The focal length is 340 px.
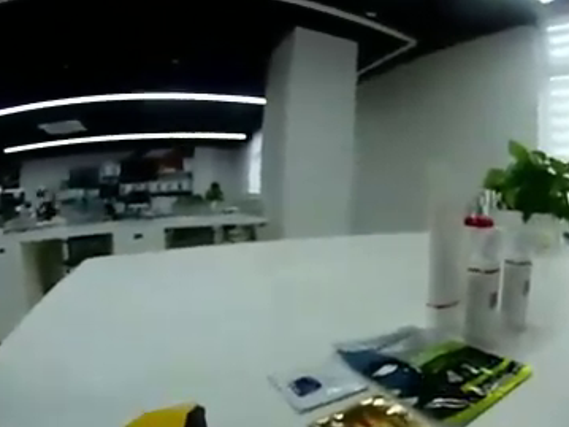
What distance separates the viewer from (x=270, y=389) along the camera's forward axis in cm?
24.8

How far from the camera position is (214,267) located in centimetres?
74.8

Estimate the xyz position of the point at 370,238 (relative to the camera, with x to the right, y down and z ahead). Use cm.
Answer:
(30.5, 9.0, 116.8)

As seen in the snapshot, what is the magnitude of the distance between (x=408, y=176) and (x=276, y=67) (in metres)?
1.776

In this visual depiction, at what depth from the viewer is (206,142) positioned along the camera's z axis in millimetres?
5512

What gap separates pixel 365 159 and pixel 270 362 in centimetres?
393.2

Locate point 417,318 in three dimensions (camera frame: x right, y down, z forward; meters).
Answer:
(0.162, 0.130, 0.377)

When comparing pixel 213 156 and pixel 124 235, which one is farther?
pixel 213 156

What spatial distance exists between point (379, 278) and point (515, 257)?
31.6 cm

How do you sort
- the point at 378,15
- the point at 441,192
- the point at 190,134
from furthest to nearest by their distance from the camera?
the point at 190,134 → the point at 378,15 → the point at 441,192

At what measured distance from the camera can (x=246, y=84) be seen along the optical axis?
450.4 cm

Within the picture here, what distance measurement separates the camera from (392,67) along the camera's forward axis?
11.679 feet

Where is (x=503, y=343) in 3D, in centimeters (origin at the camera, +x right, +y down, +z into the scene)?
(22.2, 13.5, 27.5)

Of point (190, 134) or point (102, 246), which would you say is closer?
point (102, 246)

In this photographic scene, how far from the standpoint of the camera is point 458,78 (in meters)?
2.687

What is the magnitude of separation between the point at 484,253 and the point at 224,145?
5.629 m

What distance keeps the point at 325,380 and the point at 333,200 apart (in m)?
2.822

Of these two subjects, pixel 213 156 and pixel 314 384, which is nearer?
pixel 314 384

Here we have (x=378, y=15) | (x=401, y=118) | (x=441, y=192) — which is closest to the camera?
(x=441, y=192)

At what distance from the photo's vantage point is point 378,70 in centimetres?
381.6

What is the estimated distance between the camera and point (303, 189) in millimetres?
2930

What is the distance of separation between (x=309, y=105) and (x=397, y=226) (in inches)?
62.58

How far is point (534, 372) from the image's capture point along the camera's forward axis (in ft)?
0.680
